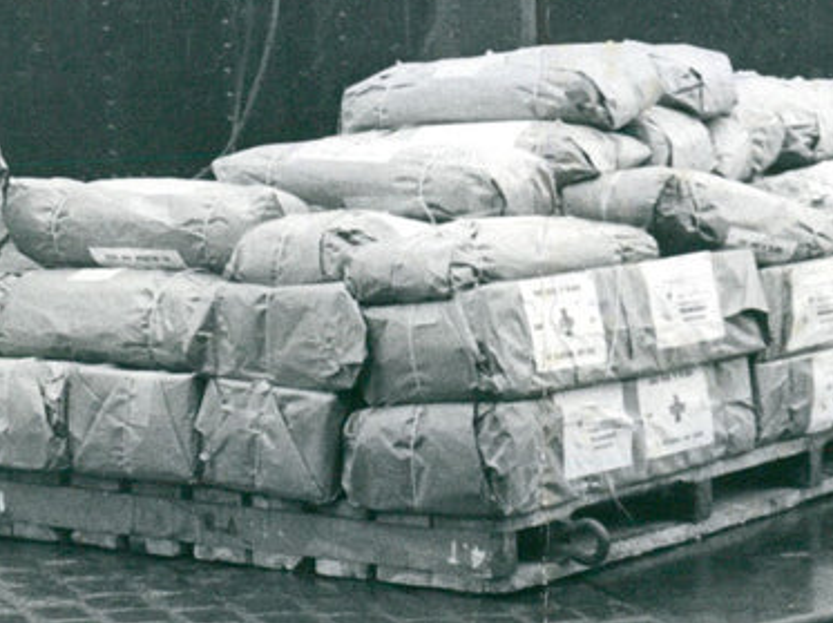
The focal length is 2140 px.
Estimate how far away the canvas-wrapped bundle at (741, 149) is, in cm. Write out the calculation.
Edge pixels: (709, 133), (785, 133)
Physical size ≈ 27.7 cm
Apparent size = 785 - 709 = 76 px
Distance = focal length · physical size / apparent size = 2140 · 27.7 / 76 = 780.0 cm
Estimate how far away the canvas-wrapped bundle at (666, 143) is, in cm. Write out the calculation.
Edge pixels: (627, 131), (714, 146)
Physical size ≈ 30.8 cm
Apparent size = √((714 - 627)² + (146 - 131)²) = 88 px
Distance = focal length · physical size / apparent size = 2140 · 30.8 / 88 = 749.0 cm
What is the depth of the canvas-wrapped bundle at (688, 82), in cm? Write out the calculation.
Edge pixels: (658, 79), (735, 79)
Physical size ≈ 27.9 cm
Apparent size = 735 - 658 = 77 px
Distance = focal length · physical size / apparent size = 2140 · 27.9 / 77 = 775.4 cm
